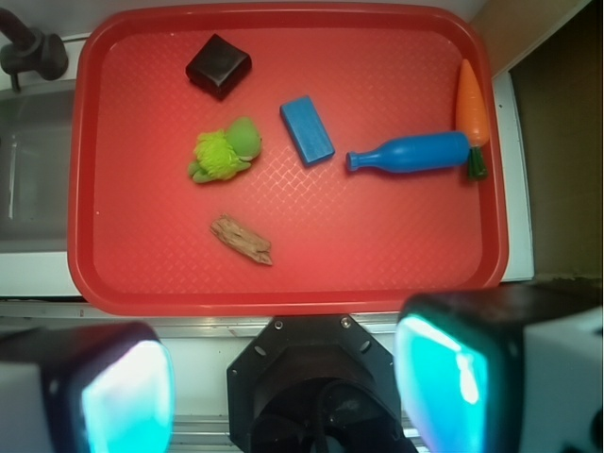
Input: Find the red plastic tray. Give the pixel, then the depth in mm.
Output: <397, 245>, 288 millimeters
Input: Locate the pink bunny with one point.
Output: Pink bunny not visible
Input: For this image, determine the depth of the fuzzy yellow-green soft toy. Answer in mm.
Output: 258
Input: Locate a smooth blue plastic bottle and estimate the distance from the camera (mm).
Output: <409, 152>, 270 millimeters
